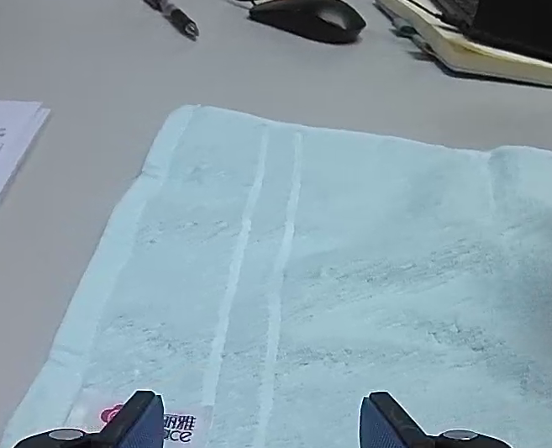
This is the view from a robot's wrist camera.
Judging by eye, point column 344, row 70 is 19.4 in from the camera.
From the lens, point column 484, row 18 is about 20.5 in away.
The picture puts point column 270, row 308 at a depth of 10.0 in.
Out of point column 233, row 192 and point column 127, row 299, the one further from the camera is point column 233, row 192.
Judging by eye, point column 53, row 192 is 12.2 in from the camera.
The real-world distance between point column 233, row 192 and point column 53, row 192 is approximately 3.7 in.
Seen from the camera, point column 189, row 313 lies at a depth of 9.8 in.
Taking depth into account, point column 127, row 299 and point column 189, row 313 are 1.0 in apart.
